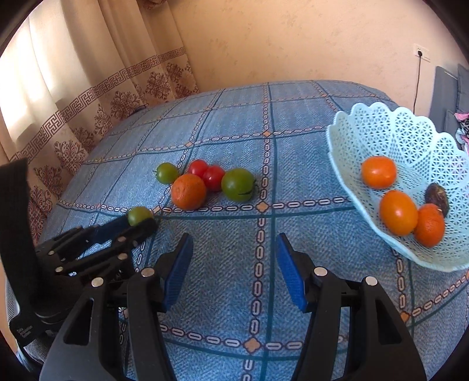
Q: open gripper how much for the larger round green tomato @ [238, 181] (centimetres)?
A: That'd be about 3.3 centimetres.
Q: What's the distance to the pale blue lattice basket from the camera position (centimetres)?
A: 16.5 centimetres, roughly.
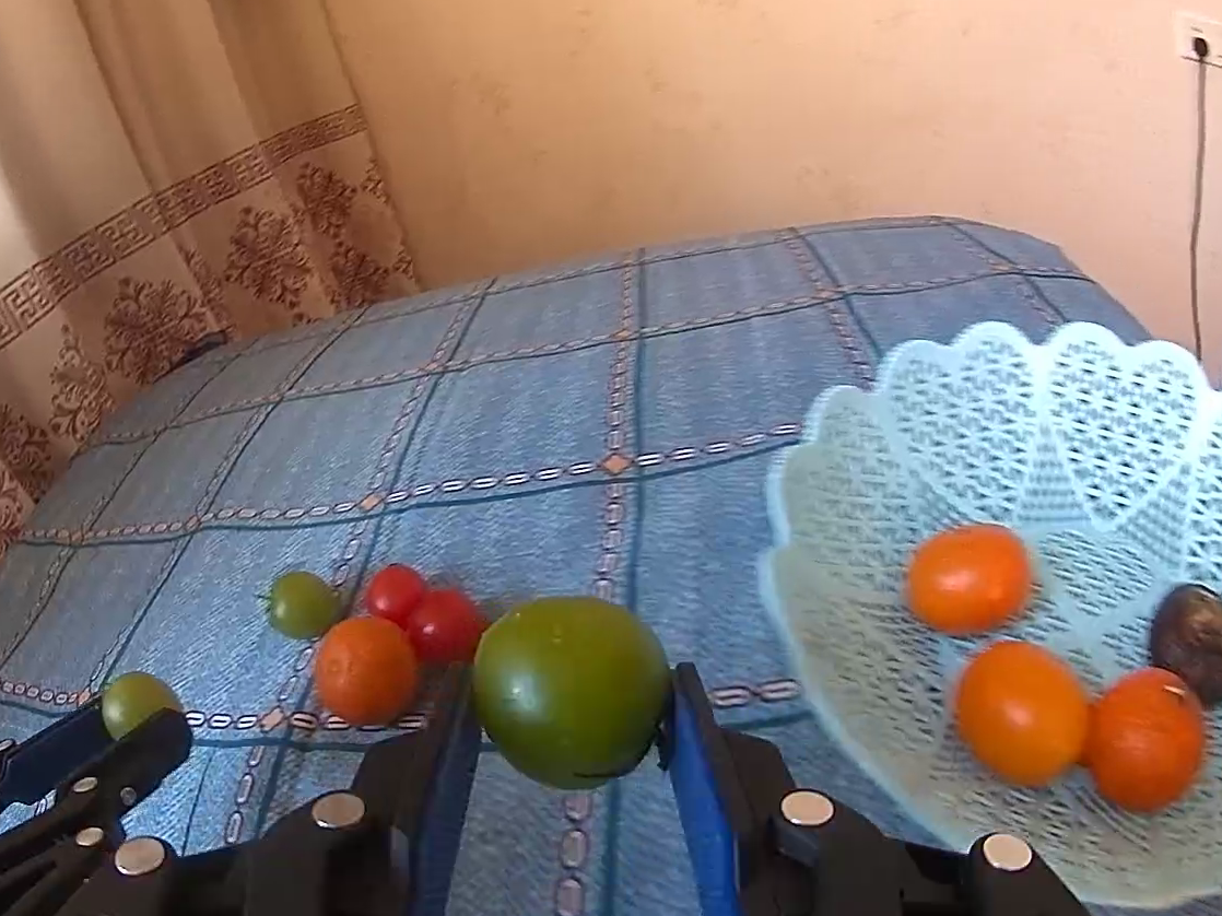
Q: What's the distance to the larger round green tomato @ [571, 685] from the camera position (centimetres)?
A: 10.3 centimetres, roughly.
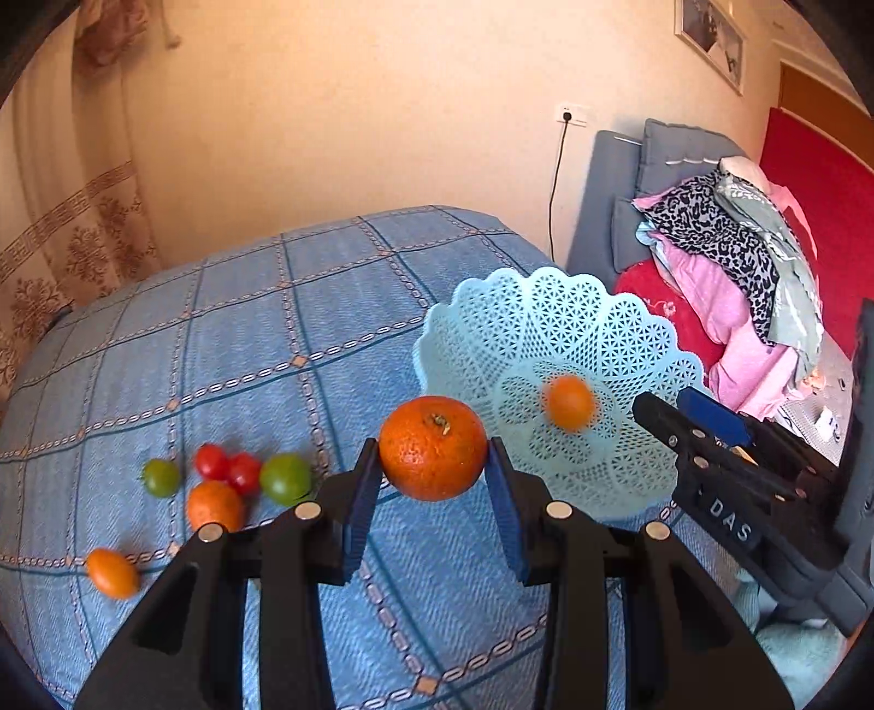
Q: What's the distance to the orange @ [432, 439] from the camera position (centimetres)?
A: 10.2 centimetres, roughly.
